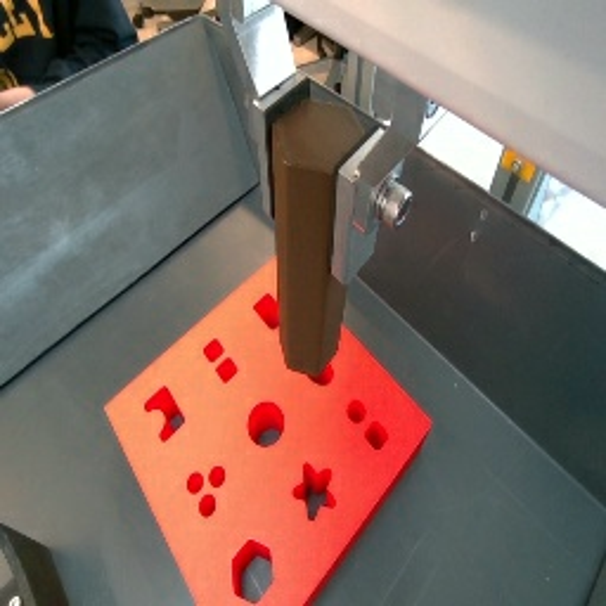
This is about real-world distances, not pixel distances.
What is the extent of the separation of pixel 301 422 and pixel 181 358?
139mm

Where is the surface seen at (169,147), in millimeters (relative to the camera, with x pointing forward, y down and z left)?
(527, -167, 182)

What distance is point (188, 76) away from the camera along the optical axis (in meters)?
0.54

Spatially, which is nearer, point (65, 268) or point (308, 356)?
point (308, 356)

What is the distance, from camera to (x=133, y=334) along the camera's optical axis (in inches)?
18.37

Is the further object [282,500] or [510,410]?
[510,410]

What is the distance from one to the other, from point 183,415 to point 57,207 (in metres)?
0.28

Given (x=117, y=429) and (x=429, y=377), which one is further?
(x=429, y=377)

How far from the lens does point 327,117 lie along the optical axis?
127mm

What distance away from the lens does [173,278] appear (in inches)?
19.97

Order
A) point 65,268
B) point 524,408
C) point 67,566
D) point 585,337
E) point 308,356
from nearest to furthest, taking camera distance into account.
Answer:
1. point 308,356
2. point 585,337
3. point 67,566
4. point 524,408
5. point 65,268

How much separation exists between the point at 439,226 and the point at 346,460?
193 mm

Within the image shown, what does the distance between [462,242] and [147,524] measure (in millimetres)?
370

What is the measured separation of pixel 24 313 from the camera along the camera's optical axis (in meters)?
0.45

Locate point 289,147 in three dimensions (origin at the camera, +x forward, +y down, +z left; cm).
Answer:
(12.0, -3.8, 0.2)

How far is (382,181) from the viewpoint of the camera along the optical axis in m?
0.11

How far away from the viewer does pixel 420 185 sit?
36.2 cm

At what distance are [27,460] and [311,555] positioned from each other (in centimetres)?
31.8

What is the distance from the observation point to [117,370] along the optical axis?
1.455ft

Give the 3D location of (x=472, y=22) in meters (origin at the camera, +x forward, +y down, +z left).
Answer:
(0.064, -0.037, -0.031)

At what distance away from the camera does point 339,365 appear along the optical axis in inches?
14.97

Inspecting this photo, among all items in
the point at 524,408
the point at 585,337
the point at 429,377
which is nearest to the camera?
the point at 585,337

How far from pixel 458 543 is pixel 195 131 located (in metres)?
0.51
